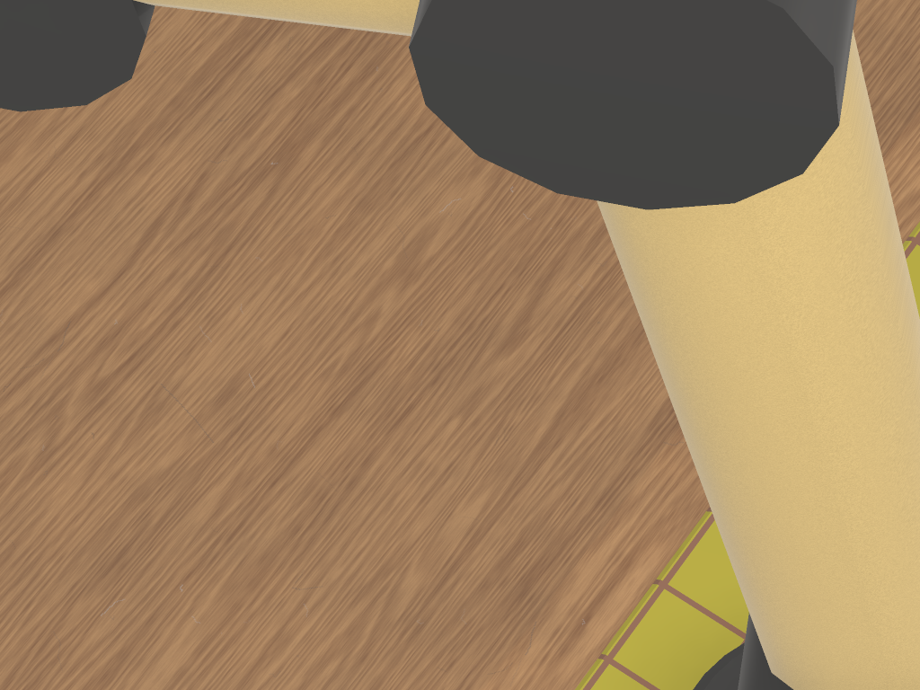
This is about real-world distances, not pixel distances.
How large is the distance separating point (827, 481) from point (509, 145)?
0.19m

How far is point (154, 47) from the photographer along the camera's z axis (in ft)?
7.05

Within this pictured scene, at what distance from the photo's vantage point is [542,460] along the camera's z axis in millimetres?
1995

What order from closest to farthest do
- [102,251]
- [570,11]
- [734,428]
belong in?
[570,11], [734,428], [102,251]

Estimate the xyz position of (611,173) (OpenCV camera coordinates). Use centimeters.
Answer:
(3.5, -4.0, 70.3)

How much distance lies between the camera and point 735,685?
3.680 ft

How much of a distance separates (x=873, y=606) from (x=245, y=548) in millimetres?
1077

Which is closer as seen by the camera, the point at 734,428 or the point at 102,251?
the point at 734,428

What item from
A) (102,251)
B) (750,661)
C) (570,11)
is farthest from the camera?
(102,251)

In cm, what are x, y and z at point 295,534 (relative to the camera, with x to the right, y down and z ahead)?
(-10.7, 12.3, 195.9)

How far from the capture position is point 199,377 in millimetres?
2014

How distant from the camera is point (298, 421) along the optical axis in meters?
2.00

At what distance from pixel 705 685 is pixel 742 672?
0.11m

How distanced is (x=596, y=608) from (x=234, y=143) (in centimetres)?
43.1

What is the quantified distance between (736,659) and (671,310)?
0.37m

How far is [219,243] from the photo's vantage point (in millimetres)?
2068

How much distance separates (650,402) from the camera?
2021 millimetres

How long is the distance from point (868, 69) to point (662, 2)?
154.9 cm

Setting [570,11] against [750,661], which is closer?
[570,11]

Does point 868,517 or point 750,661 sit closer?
point 868,517

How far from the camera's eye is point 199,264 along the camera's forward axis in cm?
205.9

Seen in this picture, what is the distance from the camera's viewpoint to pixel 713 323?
0.78 m

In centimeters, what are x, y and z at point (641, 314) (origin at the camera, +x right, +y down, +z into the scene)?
(4.9, -0.8, 81.2)
